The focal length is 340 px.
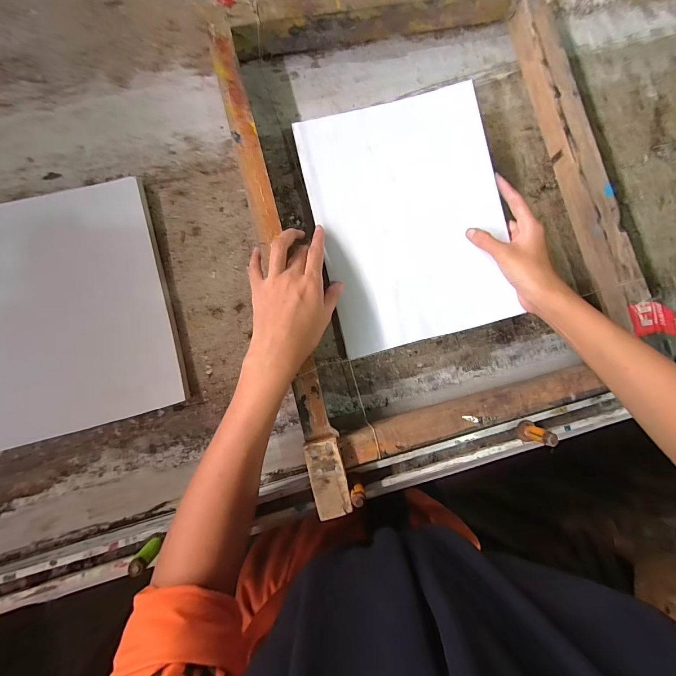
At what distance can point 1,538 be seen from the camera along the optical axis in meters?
0.351

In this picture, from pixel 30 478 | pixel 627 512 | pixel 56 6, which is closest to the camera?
pixel 30 478

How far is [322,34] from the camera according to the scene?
15.19 inches

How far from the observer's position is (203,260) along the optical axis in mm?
385

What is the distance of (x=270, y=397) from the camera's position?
0.288 meters

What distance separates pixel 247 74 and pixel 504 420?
1.622 feet

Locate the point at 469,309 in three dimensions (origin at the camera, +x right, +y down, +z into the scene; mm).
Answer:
(146, -32, 376)

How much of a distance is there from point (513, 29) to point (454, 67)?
0.279 ft

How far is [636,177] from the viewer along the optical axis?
430 mm

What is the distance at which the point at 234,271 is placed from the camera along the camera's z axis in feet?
1.275

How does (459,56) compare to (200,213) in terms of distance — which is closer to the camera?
(200,213)

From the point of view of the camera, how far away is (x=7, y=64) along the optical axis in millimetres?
382

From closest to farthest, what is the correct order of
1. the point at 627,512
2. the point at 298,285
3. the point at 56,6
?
the point at 298,285
the point at 56,6
the point at 627,512

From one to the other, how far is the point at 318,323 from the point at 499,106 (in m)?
0.384

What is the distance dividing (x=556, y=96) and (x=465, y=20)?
0.498 ft

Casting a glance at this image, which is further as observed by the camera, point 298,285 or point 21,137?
point 21,137

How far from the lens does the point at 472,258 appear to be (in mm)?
374

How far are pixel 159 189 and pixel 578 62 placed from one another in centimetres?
56.3

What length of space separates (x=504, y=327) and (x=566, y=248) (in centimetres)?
13.4

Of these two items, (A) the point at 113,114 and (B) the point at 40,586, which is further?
(A) the point at 113,114

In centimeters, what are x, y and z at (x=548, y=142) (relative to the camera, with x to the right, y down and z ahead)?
(26.1, -24.3, 40.8)

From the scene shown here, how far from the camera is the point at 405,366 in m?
0.394

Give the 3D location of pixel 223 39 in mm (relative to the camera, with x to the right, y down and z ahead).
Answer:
(-123, -322, 356)
